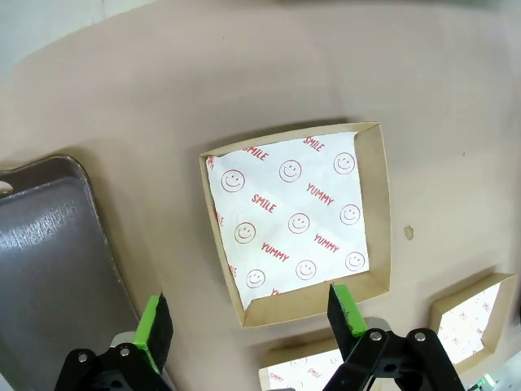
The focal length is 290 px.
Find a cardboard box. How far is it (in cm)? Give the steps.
Location: (306, 301)
Opposite edges: (214, 241), (388, 206)
Size in pixels = sqrt((388 - 214)**2 + (241 - 206)**2) = 177 px
Physical size ~ 13.8 cm
Distance from the camera = focal length * physical size / size in pixels = 290 * 13.8 / 177 = 22.6 cm
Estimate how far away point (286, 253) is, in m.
0.251
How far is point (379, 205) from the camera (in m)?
0.222
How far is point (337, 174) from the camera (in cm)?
23.1
